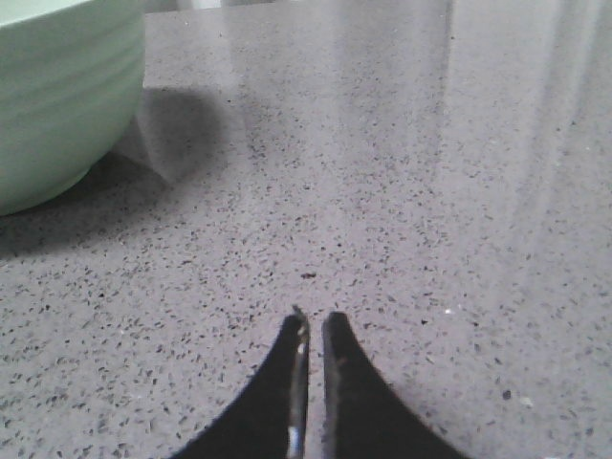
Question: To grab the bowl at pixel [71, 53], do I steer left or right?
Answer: left

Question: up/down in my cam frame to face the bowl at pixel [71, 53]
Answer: up

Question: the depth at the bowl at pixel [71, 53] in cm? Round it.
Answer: approximately 19 centimetres

